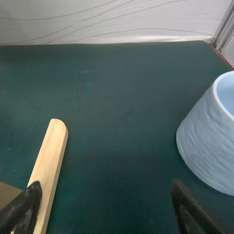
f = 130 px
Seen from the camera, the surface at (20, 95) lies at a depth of 25.5cm.
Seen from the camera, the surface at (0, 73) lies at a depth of 29.7cm.
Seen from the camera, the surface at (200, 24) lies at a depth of 37.4cm.
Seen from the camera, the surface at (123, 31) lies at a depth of 37.9cm.
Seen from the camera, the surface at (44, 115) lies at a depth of 22.4cm.
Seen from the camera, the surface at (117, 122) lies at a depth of 22.1cm.
